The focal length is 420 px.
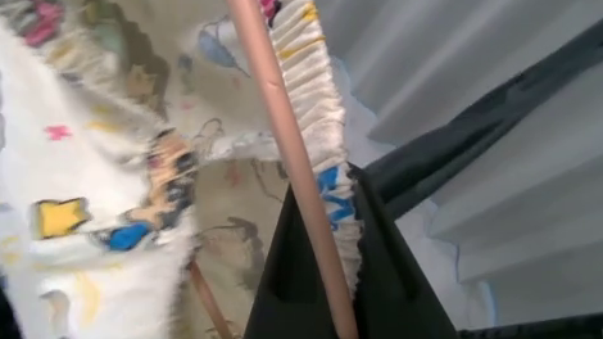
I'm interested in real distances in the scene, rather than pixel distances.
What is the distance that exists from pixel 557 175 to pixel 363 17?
82.3cm

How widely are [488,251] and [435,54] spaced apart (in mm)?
655

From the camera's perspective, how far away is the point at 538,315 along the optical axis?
1.285 m

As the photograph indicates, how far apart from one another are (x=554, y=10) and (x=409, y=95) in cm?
46.2

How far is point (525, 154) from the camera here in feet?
3.877

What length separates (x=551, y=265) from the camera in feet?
3.921

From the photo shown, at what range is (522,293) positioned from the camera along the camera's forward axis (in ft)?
4.364

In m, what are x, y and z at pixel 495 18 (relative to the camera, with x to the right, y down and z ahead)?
(0.512, -0.397, 1.105)

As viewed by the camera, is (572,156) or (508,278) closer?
(572,156)

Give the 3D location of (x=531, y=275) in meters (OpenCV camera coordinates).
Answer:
(0.711, 0.328, 1.270)

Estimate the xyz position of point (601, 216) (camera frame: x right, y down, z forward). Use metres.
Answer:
(0.752, 0.118, 1.037)

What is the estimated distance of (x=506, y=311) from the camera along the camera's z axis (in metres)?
1.396

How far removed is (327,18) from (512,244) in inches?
39.26

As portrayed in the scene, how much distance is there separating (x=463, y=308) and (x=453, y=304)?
1.83 inches

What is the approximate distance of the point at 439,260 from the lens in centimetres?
144.9

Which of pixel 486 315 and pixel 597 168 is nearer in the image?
pixel 597 168

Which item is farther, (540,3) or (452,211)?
(452,211)

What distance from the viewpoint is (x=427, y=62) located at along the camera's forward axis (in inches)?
53.42

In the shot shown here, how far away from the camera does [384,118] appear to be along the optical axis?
1.488m

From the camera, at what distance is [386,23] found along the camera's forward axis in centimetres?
142.3

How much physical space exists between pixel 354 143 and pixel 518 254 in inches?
25.22
